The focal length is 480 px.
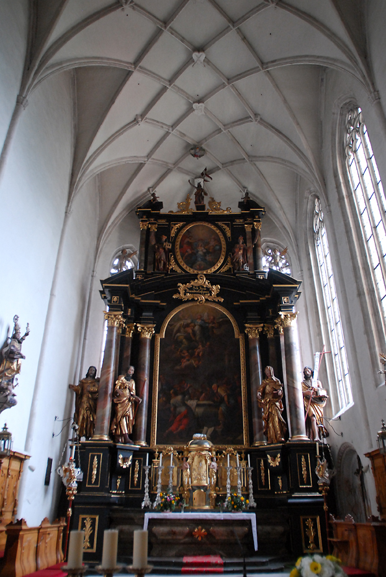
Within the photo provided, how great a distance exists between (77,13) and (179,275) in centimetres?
738

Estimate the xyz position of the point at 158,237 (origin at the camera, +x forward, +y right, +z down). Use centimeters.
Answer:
(1587, -113, -167)

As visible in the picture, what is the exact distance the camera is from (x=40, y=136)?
11.8 meters

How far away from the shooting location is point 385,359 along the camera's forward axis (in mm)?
9453

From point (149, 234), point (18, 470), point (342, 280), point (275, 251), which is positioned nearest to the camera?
point (18, 470)

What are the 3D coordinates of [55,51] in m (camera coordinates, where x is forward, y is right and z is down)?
(11.47, -3.26, -5.62)

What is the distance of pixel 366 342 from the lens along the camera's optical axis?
1134 centimetres

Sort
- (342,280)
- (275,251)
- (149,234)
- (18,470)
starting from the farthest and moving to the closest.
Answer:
(275,251)
(149,234)
(342,280)
(18,470)

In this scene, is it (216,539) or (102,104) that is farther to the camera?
(102,104)

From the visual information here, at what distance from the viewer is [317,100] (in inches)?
570

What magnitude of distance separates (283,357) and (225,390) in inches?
73.4

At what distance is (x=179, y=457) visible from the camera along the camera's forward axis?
496 inches

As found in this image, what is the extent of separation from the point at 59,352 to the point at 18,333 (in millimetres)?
3950

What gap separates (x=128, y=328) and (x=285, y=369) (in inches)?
184

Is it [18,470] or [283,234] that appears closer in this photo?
[18,470]

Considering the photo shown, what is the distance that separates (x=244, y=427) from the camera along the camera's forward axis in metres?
13.1

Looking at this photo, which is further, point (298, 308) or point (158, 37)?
point (298, 308)

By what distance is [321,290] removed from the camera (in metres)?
16.0

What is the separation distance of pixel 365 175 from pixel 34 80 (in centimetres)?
833

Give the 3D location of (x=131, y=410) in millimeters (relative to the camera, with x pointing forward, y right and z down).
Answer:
(12836, -1621, 3225)

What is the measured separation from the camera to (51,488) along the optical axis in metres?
12.7

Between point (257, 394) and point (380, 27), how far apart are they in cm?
909

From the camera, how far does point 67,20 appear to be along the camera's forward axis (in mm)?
11547
